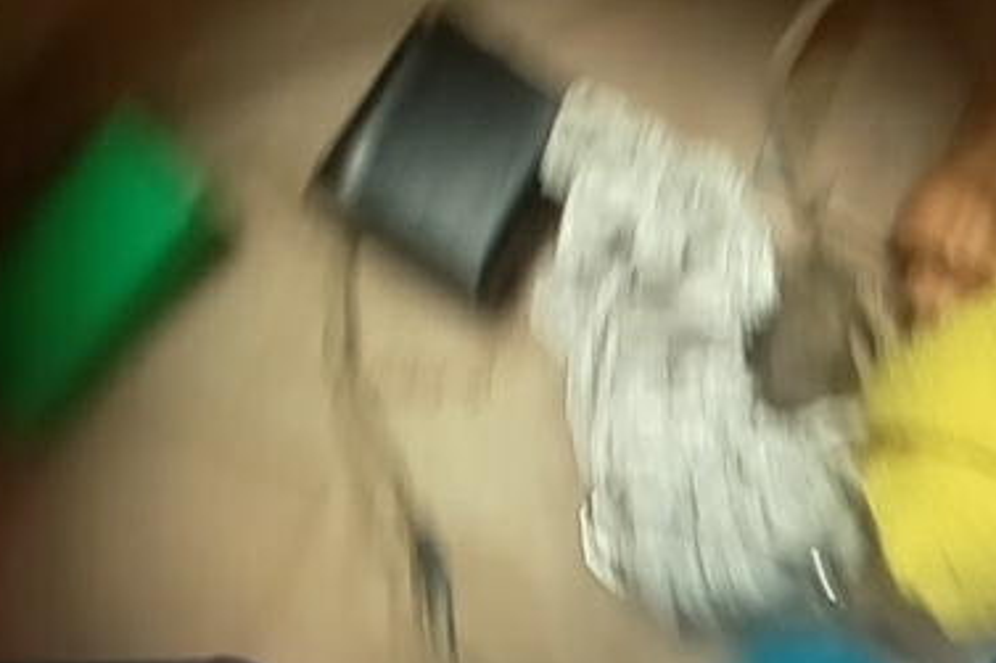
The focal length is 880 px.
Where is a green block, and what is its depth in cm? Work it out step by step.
Pixel: (77, 268)
Edges: (22, 225), (144, 334)
Apparent size = sqrt((144 - 22)^2 + (334 - 225)^2) = 164 px
Physical size ≈ 3.6 cm
Depth = focal length * physical size / apparent size = 880 * 3.6 / 164 = 19.3 cm
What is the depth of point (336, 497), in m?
0.19
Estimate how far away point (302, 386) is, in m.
0.19
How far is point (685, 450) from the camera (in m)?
0.15
